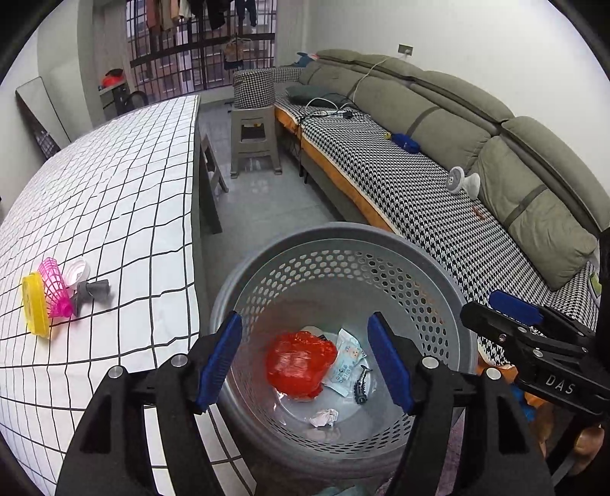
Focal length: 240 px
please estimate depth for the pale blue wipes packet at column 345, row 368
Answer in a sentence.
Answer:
The estimated depth of the pale blue wipes packet at column 345, row 368 from the camera is 37.3 cm.
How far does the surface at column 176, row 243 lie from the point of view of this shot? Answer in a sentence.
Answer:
The camera sees the surface at column 176, row 243 at a depth of 20.8 cm.
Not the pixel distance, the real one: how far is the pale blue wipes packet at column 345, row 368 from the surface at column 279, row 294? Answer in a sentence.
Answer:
A string stretched from the pale blue wipes packet at column 345, row 368 to the surface at column 279, row 294 would measure 19.4 cm.
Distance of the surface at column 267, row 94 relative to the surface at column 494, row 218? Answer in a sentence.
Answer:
The estimated distance from the surface at column 267, row 94 to the surface at column 494, row 218 is 144.2 cm.
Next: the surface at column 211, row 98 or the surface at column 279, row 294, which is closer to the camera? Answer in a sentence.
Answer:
In the comparison between the surface at column 211, row 98 and the surface at column 279, row 294, the closer to the camera is the surface at column 279, row 294.
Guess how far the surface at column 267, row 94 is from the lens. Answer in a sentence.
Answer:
The estimated depth of the surface at column 267, row 94 from the camera is 121.5 cm.
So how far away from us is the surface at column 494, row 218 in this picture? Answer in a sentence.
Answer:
From the lens, the surface at column 494, row 218 is about 78.1 cm away.
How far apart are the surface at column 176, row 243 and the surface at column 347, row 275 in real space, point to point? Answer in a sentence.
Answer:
The 3D distance between the surface at column 176, row 243 and the surface at column 347, row 275 comes to 22.4 cm.
